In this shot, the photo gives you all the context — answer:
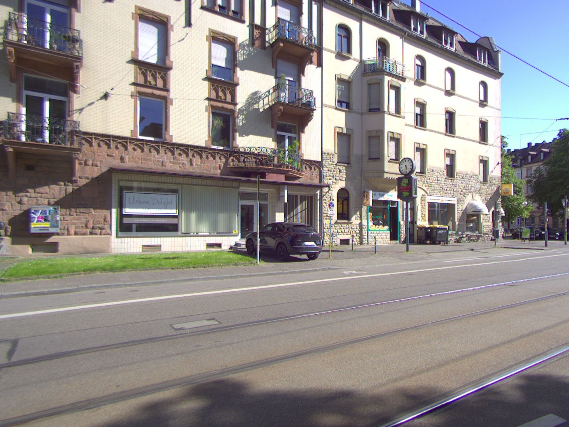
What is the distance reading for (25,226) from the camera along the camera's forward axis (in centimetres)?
1425

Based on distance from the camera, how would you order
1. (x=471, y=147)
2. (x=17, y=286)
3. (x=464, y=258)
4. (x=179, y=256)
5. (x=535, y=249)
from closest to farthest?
(x=17, y=286)
(x=179, y=256)
(x=464, y=258)
(x=535, y=249)
(x=471, y=147)

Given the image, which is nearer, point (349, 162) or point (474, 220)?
point (349, 162)

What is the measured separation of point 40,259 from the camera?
446 inches

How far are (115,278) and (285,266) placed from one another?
533 centimetres

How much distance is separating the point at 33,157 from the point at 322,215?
1454 cm

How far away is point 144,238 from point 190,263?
5.70 meters

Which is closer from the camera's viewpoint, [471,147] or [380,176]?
[380,176]

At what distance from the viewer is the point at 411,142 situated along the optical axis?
85.9ft

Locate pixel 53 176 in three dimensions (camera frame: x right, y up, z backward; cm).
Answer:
(-943, 146, -1477)

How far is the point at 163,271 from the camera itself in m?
10.4

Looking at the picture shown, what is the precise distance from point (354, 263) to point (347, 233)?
9169mm

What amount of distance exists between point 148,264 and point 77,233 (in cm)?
599

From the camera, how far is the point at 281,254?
14.2 metres

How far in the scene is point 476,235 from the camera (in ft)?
99.6

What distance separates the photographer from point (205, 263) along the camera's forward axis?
39.3ft

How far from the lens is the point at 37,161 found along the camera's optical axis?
1454 centimetres

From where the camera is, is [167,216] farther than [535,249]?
No

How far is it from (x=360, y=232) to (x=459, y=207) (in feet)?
38.2

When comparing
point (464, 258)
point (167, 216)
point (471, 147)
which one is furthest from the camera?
point (471, 147)

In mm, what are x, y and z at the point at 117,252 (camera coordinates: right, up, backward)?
(-6204, -1411, -13297)

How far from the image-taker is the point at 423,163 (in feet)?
88.3

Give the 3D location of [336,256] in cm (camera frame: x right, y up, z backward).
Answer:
(228, -182, -1526)
